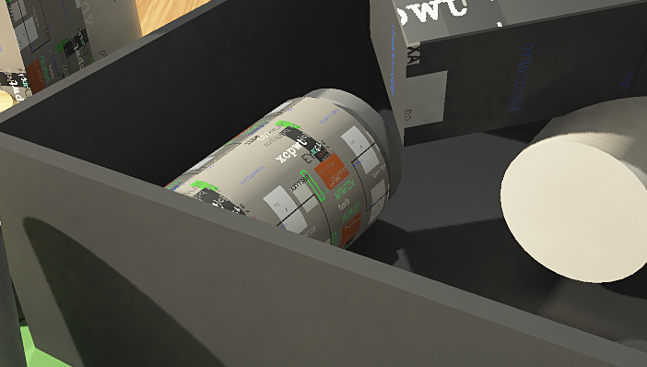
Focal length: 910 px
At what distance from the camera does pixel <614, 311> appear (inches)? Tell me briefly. Roughly 16.8 inches from the viewpoint.
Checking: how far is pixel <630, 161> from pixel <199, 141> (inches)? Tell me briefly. Straight line: 8.9 inches.
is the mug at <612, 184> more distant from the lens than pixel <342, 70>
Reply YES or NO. NO
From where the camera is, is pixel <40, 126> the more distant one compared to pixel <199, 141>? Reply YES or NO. NO
